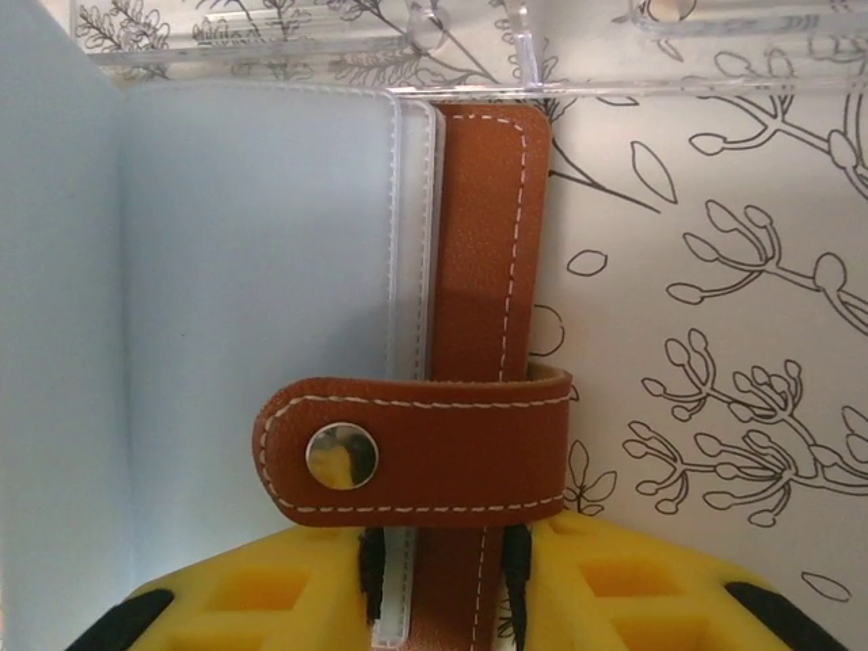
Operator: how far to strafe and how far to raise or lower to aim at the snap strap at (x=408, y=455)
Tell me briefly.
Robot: You'd go 5 mm left and 27 mm up.
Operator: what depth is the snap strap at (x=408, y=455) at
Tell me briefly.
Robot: 69 mm from the camera.
